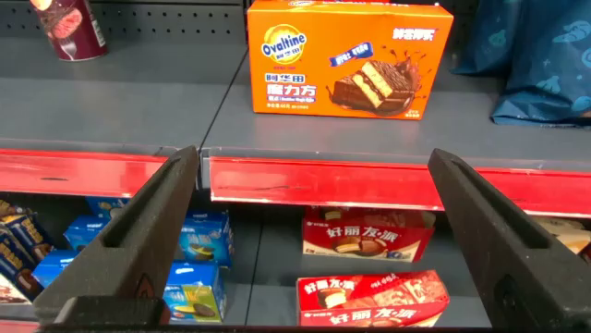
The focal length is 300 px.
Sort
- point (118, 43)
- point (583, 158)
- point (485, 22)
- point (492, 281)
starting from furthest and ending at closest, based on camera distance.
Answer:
point (118, 43) → point (485, 22) → point (583, 158) → point (492, 281)

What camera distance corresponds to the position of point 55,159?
0.272 metres

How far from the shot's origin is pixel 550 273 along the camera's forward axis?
7.0 centimetres

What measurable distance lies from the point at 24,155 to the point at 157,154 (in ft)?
0.396

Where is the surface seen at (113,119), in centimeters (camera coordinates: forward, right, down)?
(30.6, -18.2, -4.7)

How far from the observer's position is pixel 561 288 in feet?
0.219

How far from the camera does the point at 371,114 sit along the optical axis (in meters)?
0.310

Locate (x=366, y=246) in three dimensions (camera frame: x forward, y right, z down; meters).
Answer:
(0.552, 0.135, 0.146)

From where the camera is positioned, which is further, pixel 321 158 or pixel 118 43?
pixel 118 43

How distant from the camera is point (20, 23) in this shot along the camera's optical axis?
1.604 feet

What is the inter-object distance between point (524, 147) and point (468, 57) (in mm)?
189

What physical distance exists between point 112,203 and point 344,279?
442 millimetres

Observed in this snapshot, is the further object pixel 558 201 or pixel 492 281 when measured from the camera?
pixel 558 201

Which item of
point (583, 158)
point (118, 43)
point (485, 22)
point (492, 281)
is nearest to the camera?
point (492, 281)

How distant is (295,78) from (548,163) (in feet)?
0.765

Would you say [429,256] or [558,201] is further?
[429,256]

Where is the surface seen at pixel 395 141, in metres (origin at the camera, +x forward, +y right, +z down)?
(0.279, 0.095, -0.023)

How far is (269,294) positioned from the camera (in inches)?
21.01

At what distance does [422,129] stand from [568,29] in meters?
0.151

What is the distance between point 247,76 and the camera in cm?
39.0

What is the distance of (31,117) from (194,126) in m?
0.173

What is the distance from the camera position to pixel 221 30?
0.476m

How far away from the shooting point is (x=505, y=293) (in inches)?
3.15
